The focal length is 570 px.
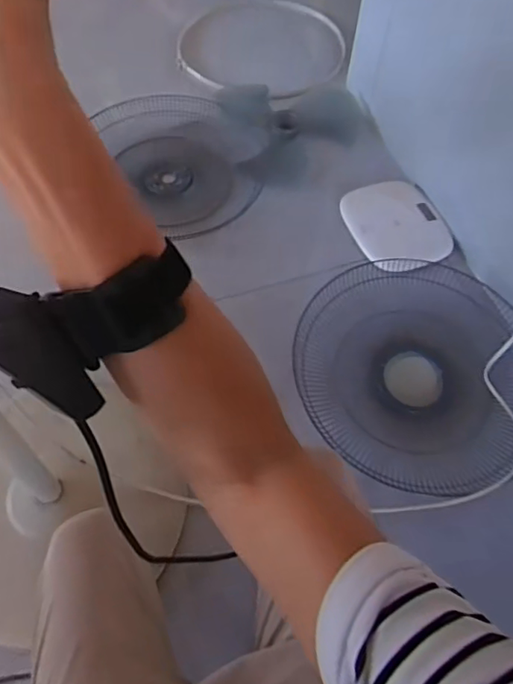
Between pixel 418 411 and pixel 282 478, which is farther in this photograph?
pixel 418 411

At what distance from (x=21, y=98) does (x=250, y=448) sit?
0.612 feet

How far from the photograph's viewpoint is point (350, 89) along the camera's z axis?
1.471 metres

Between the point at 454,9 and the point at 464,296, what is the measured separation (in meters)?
0.565

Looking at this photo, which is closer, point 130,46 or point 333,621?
point 333,621

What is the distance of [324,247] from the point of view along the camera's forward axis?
47.12 inches

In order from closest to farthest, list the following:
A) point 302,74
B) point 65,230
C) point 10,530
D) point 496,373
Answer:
point 65,230, point 10,530, point 496,373, point 302,74

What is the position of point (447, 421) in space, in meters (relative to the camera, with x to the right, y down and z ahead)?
(0.328, 0.136, 0.970)

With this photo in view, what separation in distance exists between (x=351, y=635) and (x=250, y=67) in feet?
6.611

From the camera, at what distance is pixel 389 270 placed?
1.096 m

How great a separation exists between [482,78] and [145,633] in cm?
108.9

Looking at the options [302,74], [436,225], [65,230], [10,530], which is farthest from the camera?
[302,74]

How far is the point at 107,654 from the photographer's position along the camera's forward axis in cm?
55.9

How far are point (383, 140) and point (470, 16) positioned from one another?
0.370m

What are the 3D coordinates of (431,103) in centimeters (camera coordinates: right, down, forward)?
(38.0, -51.7, 120.2)

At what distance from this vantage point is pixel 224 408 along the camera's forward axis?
284 millimetres

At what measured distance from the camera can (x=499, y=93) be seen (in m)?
1.045

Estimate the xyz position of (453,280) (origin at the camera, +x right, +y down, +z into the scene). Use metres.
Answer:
(0.384, -0.120, 1.092)

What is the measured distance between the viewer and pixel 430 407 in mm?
981

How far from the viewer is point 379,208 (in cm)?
120.4

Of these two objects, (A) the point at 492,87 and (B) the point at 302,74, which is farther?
(B) the point at 302,74

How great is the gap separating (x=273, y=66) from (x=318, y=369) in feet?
4.275

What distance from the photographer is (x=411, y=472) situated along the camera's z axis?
917 millimetres
